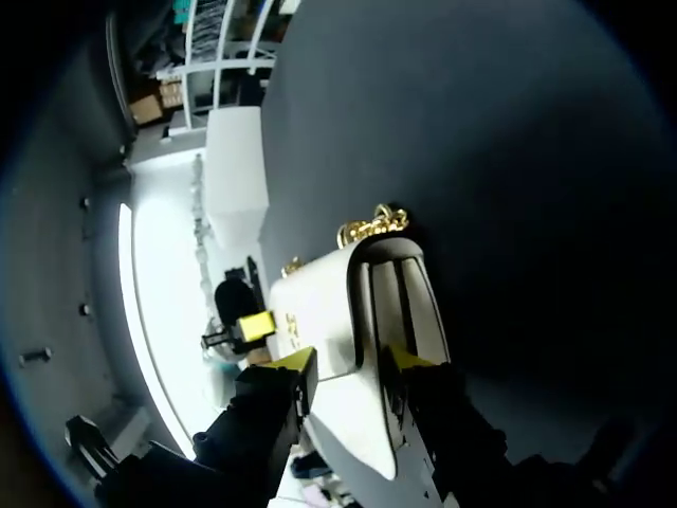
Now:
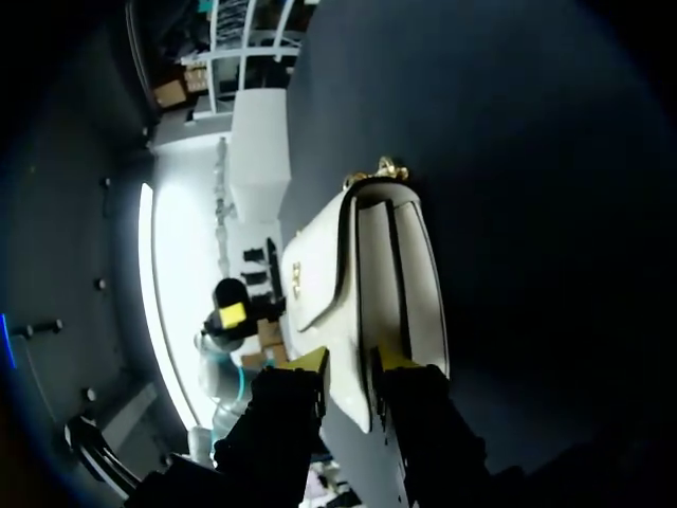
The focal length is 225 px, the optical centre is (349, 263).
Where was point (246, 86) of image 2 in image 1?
[221, 101]
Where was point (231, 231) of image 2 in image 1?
[210, 251]
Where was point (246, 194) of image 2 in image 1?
[225, 221]
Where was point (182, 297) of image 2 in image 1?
[166, 321]
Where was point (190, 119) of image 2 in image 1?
[166, 135]
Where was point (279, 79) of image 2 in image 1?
[253, 95]
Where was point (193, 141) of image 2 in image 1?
[168, 158]
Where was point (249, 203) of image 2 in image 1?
[228, 230]
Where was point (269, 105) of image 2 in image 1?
[243, 124]
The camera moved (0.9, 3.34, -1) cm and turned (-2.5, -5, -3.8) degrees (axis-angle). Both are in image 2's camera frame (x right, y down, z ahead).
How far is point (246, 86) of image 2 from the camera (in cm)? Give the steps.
In image 1: (221, 101)
Lens distortion: too large to triangulate
Depth ≈ 236.4 cm
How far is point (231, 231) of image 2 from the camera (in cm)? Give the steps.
In image 1: (210, 251)
Lens distortion: too large to triangulate
Depth ≈ 200.9 cm
